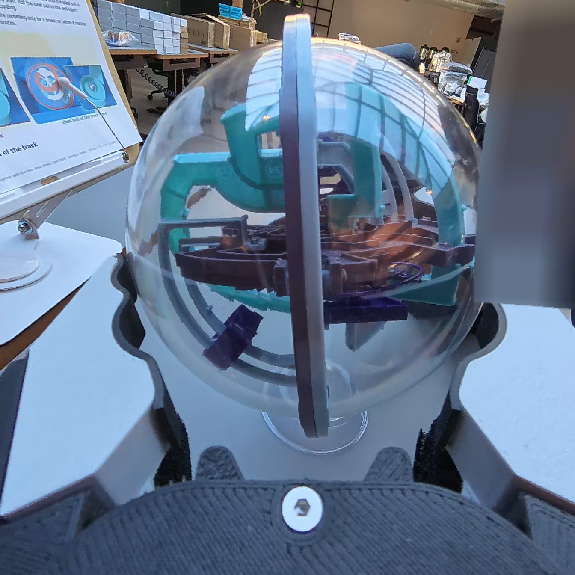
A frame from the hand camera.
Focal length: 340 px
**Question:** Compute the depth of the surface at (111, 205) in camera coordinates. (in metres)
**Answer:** Depth: 0.613 m.

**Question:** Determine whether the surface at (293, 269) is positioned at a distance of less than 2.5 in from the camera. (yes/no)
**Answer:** No.

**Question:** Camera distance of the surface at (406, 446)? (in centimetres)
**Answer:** Around 33.6 cm.

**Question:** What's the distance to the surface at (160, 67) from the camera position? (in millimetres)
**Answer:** It's 2966 mm away.

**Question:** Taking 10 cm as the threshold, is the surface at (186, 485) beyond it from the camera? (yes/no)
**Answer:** No.

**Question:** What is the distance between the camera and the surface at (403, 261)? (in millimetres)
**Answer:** 98 mm from the camera.

